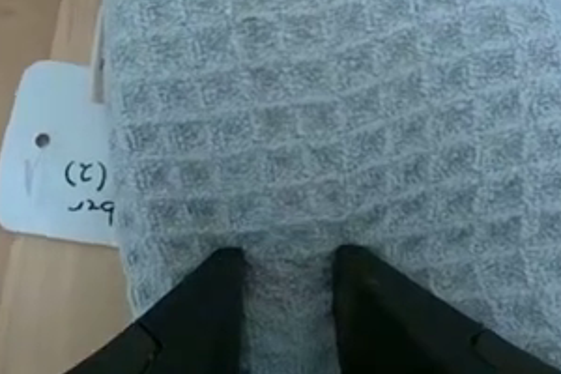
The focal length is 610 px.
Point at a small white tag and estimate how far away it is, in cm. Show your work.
Pixel: (62, 178)
Endpoints: (48, 60), (55, 238)
Span in the image = sqrt((55 - 48)^2 + (238 - 60)^2) = 178 px
Actual span ≈ 3.2 cm
Depth = focal length * actual span / span in the image = 610 * 3.2 / 178 = 11.0 cm
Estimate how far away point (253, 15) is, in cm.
10.2
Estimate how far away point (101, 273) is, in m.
0.104
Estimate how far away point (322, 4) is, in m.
0.102
